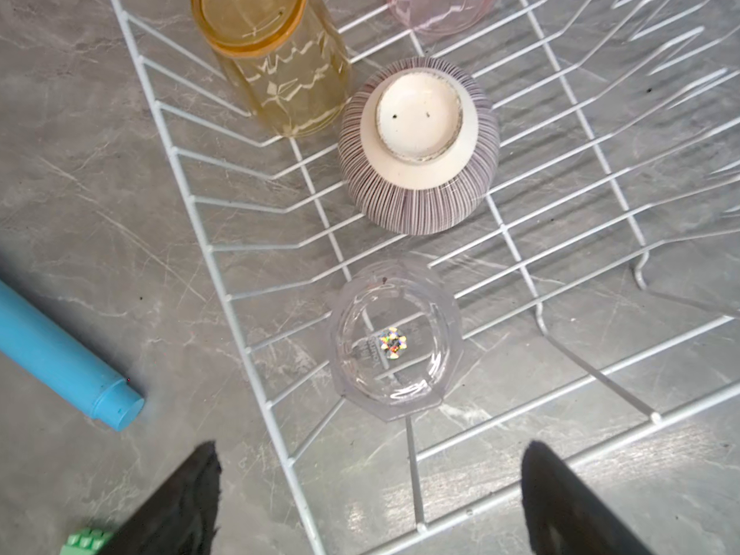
The camera is separated from the point at [128, 293] by 0.321 metres.
Measured from the camera, the farther of the point at [273, 19] and the point at [681, 161] is the point at [681, 161].
Going straight from the point at [494, 329] to the point at [681, 161] covers 0.178 metres.
